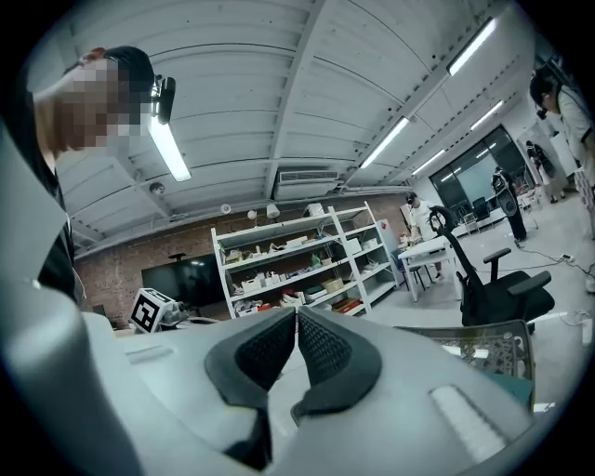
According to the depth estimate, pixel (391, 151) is 8.9 feet from the camera.
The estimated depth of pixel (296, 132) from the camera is 5.7 feet.
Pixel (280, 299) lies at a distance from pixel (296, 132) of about 8.5 feet.
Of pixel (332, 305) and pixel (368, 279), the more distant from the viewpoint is pixel (368, 279).
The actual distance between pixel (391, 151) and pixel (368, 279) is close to 10.2 feet.
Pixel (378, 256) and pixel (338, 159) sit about 7.3 feet from each other.
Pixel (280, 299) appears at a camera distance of 7.2 feet.
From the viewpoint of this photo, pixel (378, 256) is 9.3 feet away.
